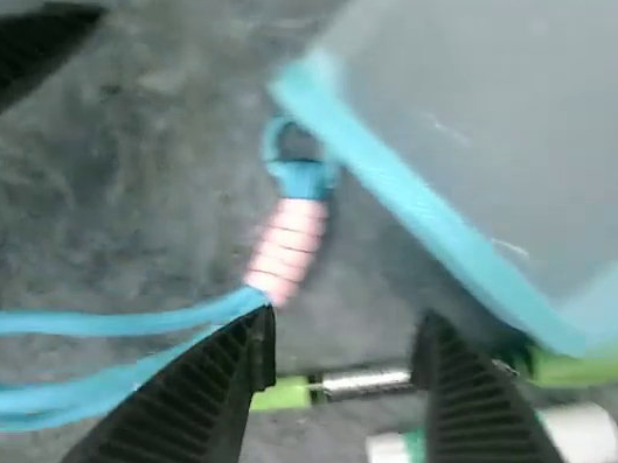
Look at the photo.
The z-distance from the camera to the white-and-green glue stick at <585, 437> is 16.9 centimetres.
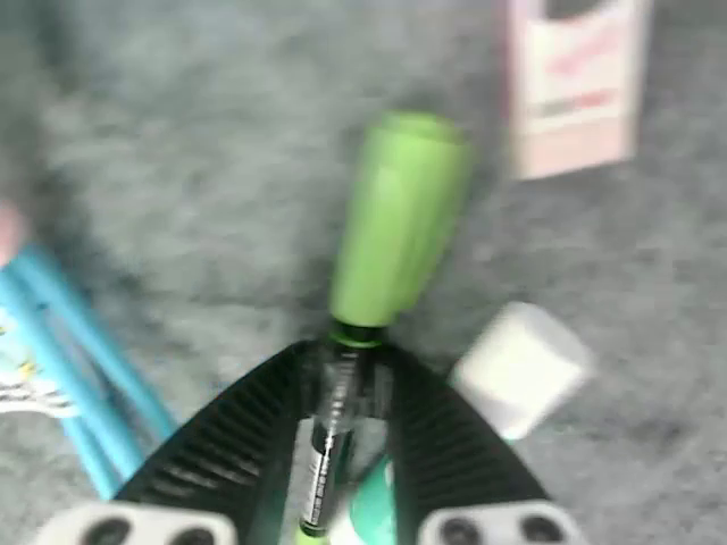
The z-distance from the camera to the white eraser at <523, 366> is 11.2 centimetres.
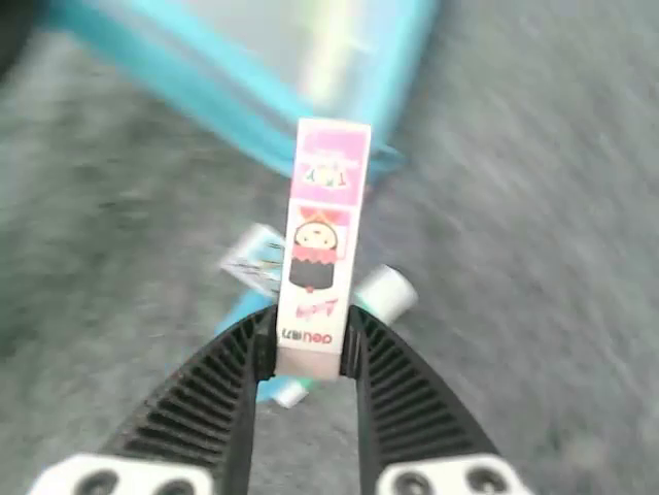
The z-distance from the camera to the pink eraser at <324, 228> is 11.8 centimetres.
